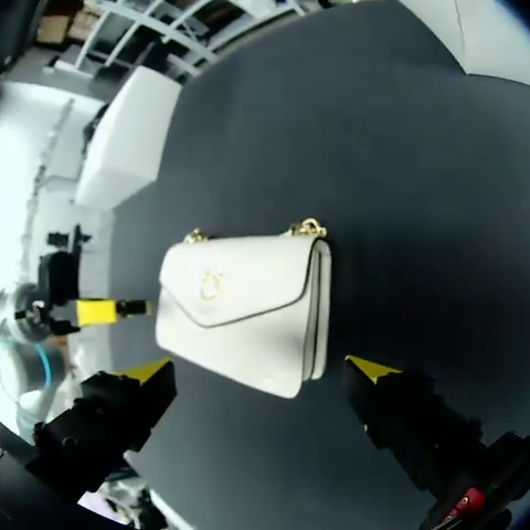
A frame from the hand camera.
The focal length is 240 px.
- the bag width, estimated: 13 centimeters
